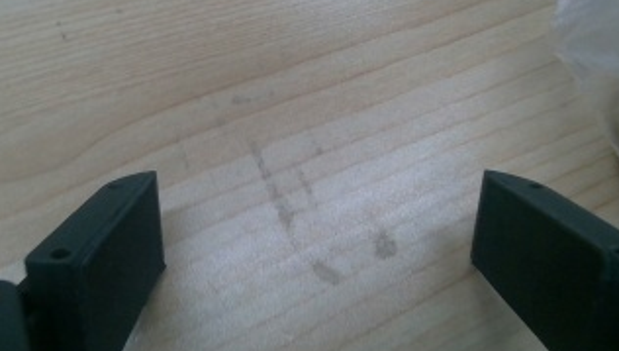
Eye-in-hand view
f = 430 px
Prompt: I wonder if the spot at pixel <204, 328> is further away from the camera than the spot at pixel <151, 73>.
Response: No

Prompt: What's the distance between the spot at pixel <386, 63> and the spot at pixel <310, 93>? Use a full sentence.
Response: The spot at pixel <386, 63> and the spot at pixel <310, 93> sit about 27mm from each other.

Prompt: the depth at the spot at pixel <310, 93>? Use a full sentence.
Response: The range from the camera to the spot at pixel <310, 93> is 129mm.

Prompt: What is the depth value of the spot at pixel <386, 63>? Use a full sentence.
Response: The camera sees the spot at pixel <386, 63> at a depth of 136mm.

